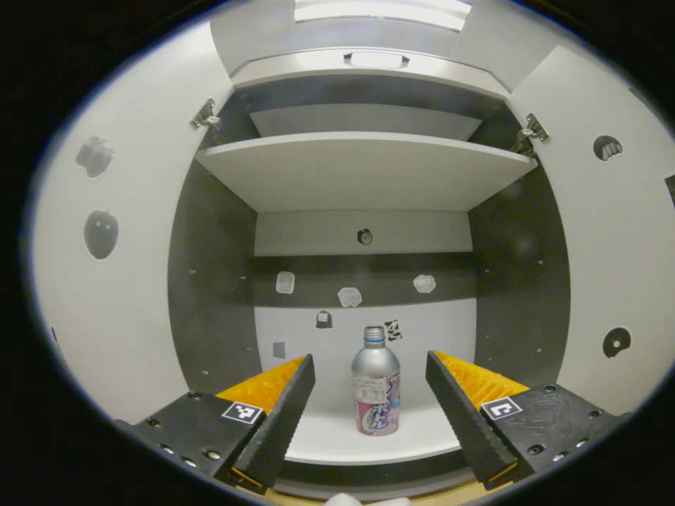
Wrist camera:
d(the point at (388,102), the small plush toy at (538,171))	small plush toy not found
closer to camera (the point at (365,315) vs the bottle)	the bottle
